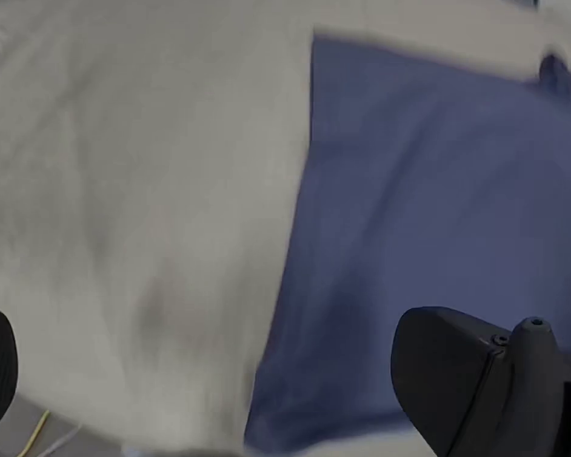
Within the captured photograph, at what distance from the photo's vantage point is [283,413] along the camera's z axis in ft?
0.714

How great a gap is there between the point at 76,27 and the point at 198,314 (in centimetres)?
52.4

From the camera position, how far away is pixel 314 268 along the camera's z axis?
27.4cm

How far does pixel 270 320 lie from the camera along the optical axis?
248 millimetres

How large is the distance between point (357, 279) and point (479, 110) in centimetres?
32.6

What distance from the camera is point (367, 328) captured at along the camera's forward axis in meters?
0.254

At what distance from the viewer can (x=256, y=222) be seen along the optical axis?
288mm

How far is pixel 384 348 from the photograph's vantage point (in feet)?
0.811

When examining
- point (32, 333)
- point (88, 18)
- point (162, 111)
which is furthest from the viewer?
point (88, 18)

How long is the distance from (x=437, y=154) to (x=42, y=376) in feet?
1.377

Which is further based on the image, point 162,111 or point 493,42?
point 493,42

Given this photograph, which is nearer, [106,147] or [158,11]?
[106,147]

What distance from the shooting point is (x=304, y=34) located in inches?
18.79

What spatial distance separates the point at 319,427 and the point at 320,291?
0.328 feet

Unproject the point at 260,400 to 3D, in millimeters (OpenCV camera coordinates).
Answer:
(-11, 118, 220)

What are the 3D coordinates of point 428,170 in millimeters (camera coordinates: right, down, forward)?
(153, -54, 349)

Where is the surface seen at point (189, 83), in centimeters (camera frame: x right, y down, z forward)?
(-11.3, -17.4, 37.5)

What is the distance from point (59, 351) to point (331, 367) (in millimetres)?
190

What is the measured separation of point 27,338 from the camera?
0.201 m

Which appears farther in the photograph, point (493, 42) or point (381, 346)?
point (493, 42)

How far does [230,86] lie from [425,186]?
0.250 metres

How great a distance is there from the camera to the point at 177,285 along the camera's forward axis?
24.8 cm

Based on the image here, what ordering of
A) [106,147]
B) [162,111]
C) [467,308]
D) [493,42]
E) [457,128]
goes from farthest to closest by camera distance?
[493,42] > [457,128] > [162,111] > [106,147] > [467,308]
